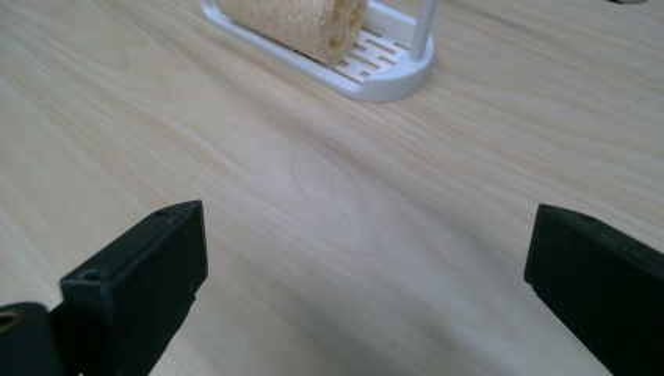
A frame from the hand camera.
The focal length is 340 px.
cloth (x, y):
Cloth not visible.
far object the spot at (x=625, y=262) vs the white rack at (x=376, y=74):
The white rack at (x=376, y=74).
closer to camera (the spot at (x=498, y=44) vs the spot at (x=43, y=127)):
The spot at (x=43, y=127).
